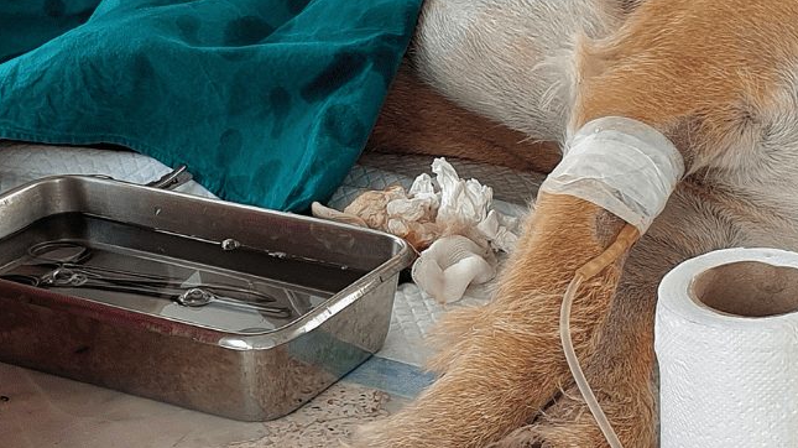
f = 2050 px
Which is nearest the camera out of the white paper towel roll and the surgical instrument in tray seen at (135, 280)? Reply in plain English.
Answer:
The white paper towel roll sits closer.
Distance from the white paper towel roll seen at (760, 413) to the stainless steel instrument tray seen at (209, 311)? Give it in centimeters. Reply in plain English.
Answer:
About 29.2 centimeters, straight-line.
Where along the depth axis is the stainless steel instrument tray seen at (209, 311), counting from the camera? Give it in centimeters. Reply in plain English.
Answer:
Roughly 91.0 centimeters from the viewpoint.
